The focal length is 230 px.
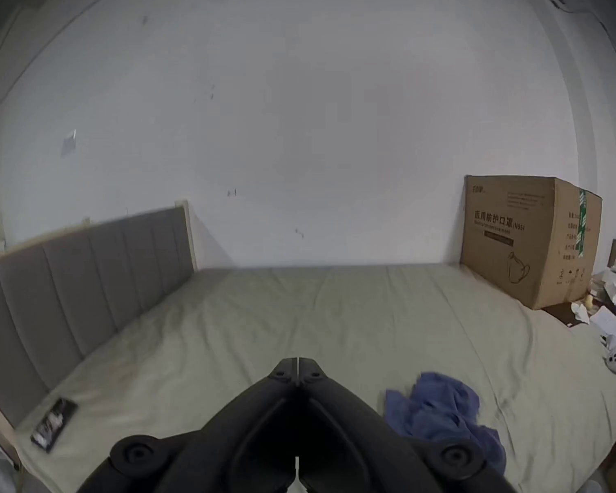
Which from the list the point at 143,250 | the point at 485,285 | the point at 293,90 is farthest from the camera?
the point at 293,90

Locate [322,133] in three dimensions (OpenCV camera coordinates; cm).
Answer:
(7.1, -54.2, 103.6)

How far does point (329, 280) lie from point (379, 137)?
0.732 meters

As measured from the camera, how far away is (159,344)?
51.4 cm

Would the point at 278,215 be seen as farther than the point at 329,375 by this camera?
Yes

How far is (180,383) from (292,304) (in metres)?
0.441

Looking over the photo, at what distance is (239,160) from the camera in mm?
1069

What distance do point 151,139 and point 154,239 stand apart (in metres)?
0.672

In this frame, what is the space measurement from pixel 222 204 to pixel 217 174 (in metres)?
0.154

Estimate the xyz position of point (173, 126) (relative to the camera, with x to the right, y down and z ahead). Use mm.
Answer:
(-717, -664, 1015)

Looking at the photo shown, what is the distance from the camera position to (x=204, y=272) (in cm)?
111.8

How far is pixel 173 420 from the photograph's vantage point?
0.967 ft

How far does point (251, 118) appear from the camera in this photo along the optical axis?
40.02 inches

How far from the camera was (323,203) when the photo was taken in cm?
111.8

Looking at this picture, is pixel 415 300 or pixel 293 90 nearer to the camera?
pixel 415 300

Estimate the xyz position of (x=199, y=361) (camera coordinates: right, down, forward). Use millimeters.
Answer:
(-259, 272, 467)

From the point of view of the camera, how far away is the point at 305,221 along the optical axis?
1.140m

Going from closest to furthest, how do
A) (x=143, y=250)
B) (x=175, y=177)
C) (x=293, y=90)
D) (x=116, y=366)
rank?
(x=116, y=366)
(x=143, y=250)
(x=293, y=90)
(x=175, y=177)

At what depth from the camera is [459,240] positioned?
1149mm

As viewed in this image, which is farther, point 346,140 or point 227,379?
point 346,140

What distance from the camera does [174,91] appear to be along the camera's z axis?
96.3cm

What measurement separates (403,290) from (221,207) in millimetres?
934

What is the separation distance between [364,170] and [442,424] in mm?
1047
